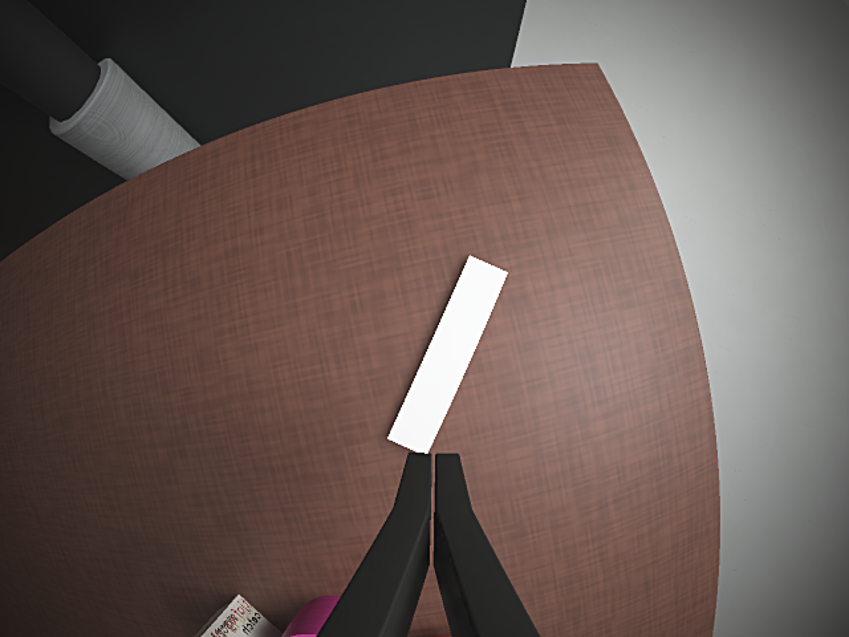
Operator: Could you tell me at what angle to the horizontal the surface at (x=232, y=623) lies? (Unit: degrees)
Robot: 90°
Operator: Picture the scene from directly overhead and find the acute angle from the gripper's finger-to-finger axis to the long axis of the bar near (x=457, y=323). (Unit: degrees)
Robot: 67°
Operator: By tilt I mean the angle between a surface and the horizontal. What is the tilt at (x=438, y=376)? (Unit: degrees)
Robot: 0°
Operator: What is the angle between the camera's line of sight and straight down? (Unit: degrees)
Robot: 6°
